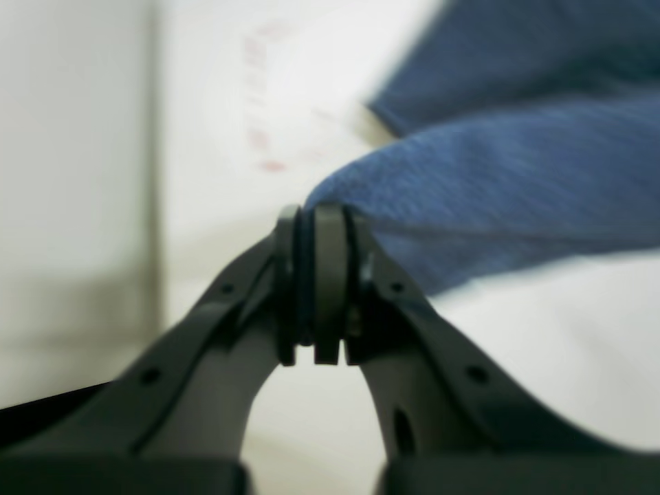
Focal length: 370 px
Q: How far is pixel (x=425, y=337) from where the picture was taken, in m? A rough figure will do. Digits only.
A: 0.07
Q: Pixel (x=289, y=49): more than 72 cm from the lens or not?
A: no
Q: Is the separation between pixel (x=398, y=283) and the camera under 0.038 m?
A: no
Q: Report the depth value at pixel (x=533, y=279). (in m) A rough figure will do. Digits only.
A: 0.25
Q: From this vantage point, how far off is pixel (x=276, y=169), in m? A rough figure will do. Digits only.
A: 0.38
